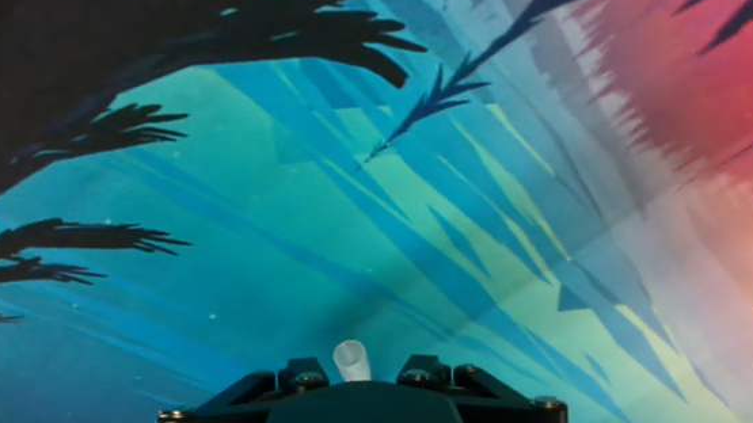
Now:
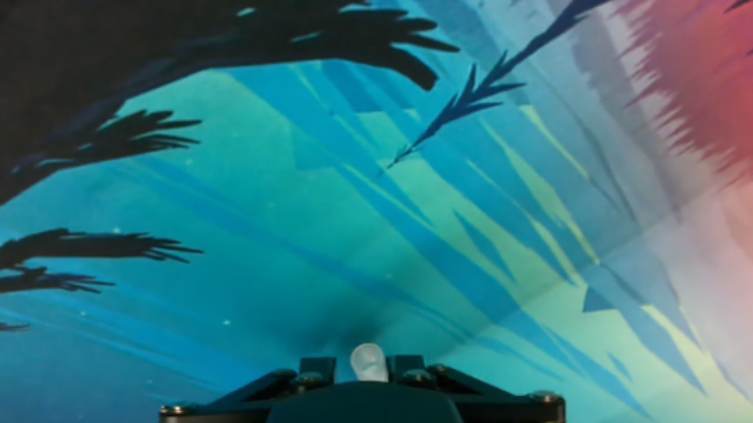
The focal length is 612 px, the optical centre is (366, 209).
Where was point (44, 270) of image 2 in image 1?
[38, 260]
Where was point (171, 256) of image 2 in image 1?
[160, 248]
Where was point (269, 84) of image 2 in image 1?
[251, 80]
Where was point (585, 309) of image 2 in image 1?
[560, 308]
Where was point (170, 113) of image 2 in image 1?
[159, 107]
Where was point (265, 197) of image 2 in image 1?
[248, 190]
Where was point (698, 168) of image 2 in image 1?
[658, 166]
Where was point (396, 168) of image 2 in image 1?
[373, 163]
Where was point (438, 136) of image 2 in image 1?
[411, 132]
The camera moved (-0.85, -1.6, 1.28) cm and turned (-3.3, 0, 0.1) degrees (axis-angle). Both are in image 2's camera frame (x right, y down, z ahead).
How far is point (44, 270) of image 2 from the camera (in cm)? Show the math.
Same point in image 1: (38, 260)
Lens distortion: small
With the camera's turn undone = (38, 260) rotated by (3.3, 0, -0.1) degrees = (39, 225)
Shift in y = 225 − 270 = -45 px
Pixels from centre = 225 − 209 = 16 px
Depth = (focal length × move down − pixels from centre × move ahead) ÷ shift = (612 × (-1.6) − 16 × 1.28) ÷ (-45) = (-979.2 − 20.48) ÷ (-45) = -999.68 ÷ (-45) = 22.2 cm
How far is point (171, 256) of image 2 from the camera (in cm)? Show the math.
Same point in image 1: (160, 248)
Lens distortion: small
With the camera's turn undone = (160, 248) rotated by (3.3, 0, -0.1) degrees = (160, 213)
Shift in y = 213 − 256 = -43 px
Pixels from centre = 213 − 209 = 4 px
Depth = (focal length × move down − pixels from centre × move ahead) ÷ shift = (612 × (-1.6) − 4 × 1.28) ÷ (-43) = (-979.2 − 5.12) ÷ (-43) = -984.32 ÷ (-43) = 22.9 cm
